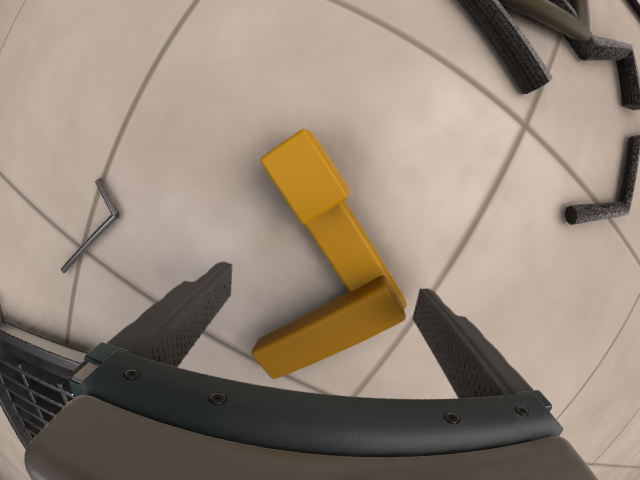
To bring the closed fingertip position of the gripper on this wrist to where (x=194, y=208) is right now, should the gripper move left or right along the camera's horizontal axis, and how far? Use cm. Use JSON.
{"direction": "left", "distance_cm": 11.0}

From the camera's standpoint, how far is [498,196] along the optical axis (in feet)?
0.78

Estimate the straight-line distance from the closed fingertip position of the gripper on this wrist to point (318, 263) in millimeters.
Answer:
51

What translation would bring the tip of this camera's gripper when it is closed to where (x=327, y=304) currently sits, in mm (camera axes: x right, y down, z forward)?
(3, 16, 38)

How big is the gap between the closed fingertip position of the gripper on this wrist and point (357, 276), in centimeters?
4.0

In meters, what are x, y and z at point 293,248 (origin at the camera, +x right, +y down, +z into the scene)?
(-0.022, 0.007, 0.250)

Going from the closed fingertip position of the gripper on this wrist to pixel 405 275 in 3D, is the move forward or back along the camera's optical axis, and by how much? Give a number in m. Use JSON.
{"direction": "forward", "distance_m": 0.049}

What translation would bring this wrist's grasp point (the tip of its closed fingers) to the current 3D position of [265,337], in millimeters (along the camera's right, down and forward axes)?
(-51, 49, 51)

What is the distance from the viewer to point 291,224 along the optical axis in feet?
0.81

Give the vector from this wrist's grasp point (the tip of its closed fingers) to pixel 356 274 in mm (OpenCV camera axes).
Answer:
(25, -9, 29)

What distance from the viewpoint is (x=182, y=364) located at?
27.7 cm

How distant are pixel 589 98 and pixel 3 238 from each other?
730 millimetres

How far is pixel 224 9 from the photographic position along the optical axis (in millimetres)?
208

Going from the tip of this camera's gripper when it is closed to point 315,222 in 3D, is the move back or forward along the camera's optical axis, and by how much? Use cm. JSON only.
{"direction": "forward", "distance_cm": 2.2}

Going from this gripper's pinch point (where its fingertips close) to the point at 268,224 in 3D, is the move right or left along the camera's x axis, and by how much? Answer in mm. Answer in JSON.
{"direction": "left", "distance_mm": 45}

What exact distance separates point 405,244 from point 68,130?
0.35m

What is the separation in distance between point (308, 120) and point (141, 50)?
17.9 centimetres

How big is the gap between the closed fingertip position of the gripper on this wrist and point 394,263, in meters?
0.08

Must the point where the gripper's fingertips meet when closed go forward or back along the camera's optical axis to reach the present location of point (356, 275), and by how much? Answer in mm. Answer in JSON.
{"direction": "forward", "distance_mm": 29}

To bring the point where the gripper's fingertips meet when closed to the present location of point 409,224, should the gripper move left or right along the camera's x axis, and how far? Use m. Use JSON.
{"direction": "right", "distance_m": 0.070}
